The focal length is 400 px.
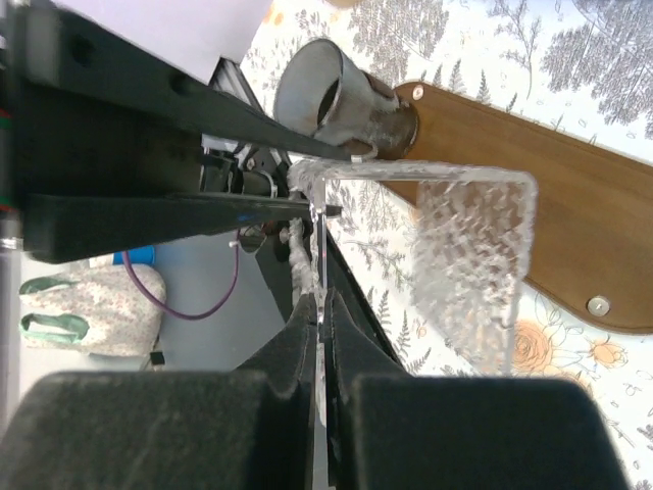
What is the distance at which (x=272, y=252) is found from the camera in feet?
1.843

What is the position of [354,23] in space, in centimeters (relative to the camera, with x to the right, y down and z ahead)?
(3.4, -27.3, 48.3)

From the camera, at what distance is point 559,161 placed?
0.904 ft

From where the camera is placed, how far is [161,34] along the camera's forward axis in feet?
2.155

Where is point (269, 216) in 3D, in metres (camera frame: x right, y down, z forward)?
(-0.024, -0.014, 0.172)

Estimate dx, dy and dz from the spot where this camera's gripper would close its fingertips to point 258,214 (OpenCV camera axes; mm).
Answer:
(-27, -34, 19)

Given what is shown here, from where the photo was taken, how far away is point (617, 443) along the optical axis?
259 millimetres

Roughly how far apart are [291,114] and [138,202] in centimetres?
23.5

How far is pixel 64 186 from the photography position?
132 millimetres

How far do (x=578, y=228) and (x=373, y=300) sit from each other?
0.208 m

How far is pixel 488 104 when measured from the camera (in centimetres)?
34.7

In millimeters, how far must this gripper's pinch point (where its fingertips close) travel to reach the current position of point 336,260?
321

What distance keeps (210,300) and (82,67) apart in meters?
0.600

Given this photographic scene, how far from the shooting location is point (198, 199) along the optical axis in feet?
0.512

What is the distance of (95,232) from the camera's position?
13.0cm

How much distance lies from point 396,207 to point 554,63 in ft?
0.587

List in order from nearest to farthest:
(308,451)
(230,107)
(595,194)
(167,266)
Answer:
1. (308,451)
2. (230,107)
3. (595,194)
4. (167,266)

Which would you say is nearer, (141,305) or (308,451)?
(308,451)

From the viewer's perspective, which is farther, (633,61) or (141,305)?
(141,305)

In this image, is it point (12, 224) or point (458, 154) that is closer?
point (12, 224)

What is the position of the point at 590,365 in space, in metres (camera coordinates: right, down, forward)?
(0.182, 0.080, 0.274)

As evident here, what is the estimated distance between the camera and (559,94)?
30.4 centimetres

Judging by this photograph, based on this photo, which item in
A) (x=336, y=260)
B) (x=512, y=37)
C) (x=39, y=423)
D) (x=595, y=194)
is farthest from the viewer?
(x=336, y=260)

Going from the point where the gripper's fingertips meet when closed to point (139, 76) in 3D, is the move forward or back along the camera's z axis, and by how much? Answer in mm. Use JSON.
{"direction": "back", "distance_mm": 19}

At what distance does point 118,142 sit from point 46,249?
4.8cm

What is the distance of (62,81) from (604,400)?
33.8 cm

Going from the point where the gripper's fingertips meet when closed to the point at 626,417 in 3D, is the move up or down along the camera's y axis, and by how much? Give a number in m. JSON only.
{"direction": "down", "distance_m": 0.089}
